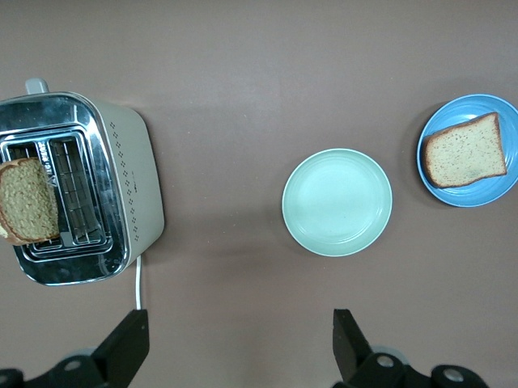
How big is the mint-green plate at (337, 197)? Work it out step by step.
True span: about 19.9 cm
Edge pixels: (282, 202), (391, 202)
Span in the image = 391 - 282 = 109 px
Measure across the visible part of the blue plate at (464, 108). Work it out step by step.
True span: about 19.9 cm
Edge pixels: (467, 95), (467, 206)
Span in the image = 206 - 95 = 111 px
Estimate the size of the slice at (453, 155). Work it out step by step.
True span: about 14.3 cm
Edge pixels: (423, 164), (501, 142)
Span in the image = sqrt((501 - 423)^2 + (164 - 142)^2) = 81 px
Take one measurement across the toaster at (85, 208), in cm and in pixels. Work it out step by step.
True span: about 24.2 cm
Edge pixels: (68, 92), (96, 279)
Span in the image = sqrt((96 - 68)^2 + (279 - 92)^2) = 189 px
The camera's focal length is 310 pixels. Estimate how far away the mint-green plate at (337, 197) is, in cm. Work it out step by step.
Depth = focal length * true span / span in the image = 310 * 19.9 / 109 = 56.6 cm
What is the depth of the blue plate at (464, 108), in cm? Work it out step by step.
Depth = focal length * true span / span in the image = 310 * 19.9 / 111 = 55.6 cm
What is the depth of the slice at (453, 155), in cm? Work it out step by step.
Depth = focal length * true span / span in the image = 310 * 14.3 / 81 = 54.7 cm
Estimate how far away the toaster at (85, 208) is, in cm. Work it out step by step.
Depth = focal length * true span / span in the image = 310 * 24.2 / 189 = 39.7 cm
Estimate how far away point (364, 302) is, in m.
0.623
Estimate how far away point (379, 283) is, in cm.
61.7
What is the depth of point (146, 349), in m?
0.148
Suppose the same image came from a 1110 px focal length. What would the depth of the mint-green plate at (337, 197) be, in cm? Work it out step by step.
Depth = focal length * true span / span in the image = 1110 * 19.9 / 109 = 202.7 cm
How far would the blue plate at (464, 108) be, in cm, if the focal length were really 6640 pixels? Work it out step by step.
Depth = focal length * true span / span in the image = 6640 * 19.9 / 111 = 1190.4 cm
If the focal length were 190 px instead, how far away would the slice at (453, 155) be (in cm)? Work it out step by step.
Depth = focal length * true span / span in the image = 190 * 14.3 / 81 = 33.5 cm
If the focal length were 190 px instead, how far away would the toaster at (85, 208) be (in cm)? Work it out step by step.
Depth = focal length * true span / span in the image = 190 * 24.2 / 189 = 24.3 cm
